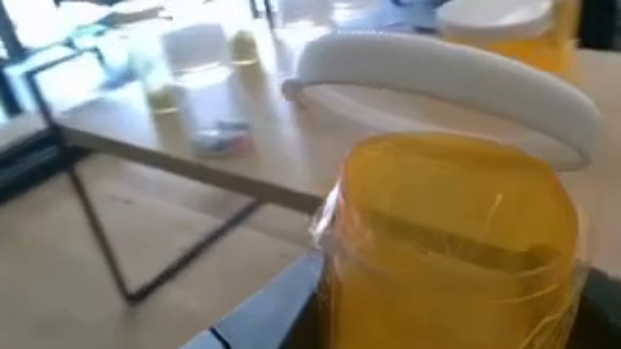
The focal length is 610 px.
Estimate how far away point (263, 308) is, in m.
0.080
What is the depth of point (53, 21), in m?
3.474
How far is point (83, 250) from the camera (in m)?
0.497
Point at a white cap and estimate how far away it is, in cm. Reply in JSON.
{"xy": [486, 17], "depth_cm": 24.5}
